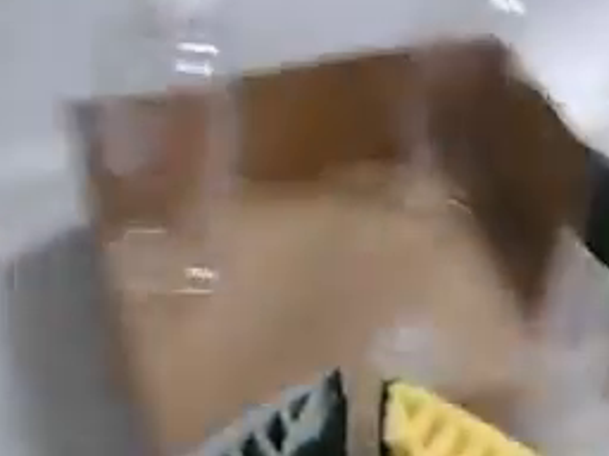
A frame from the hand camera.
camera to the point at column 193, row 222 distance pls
381 millimeters or so.
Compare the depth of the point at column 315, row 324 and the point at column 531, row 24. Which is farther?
The point at column 531, row 24 is further.
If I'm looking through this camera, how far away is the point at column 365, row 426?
The depth is 334 millimeters.
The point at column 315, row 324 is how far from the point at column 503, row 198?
Approximately 97 millimeters.
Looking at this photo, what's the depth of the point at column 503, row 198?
Maybe 409 millimeters.
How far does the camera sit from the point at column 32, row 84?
It's 463 millimeters away.
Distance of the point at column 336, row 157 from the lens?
Around 403 millimeters.
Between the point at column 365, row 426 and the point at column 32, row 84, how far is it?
Best guess: 221 millimeters.
